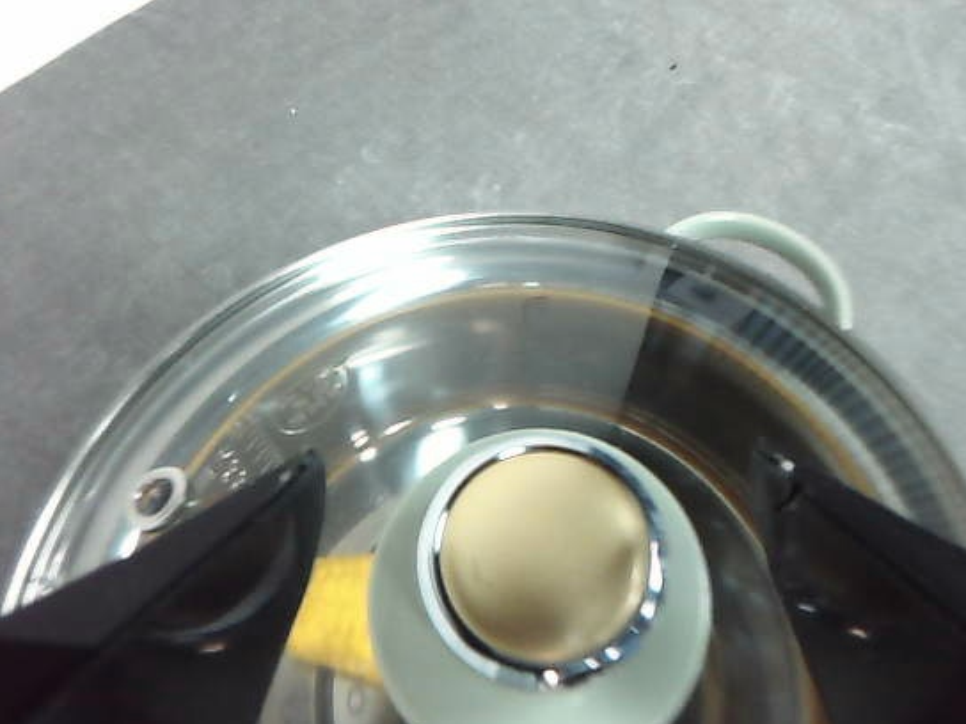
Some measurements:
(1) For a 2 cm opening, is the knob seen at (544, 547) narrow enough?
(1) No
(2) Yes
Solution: 1
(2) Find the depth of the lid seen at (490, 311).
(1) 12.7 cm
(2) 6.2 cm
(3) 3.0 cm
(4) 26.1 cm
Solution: 4
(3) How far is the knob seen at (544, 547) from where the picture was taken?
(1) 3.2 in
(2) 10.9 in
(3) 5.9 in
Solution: 3
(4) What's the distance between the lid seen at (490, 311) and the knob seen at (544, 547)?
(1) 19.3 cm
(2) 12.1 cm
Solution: 2
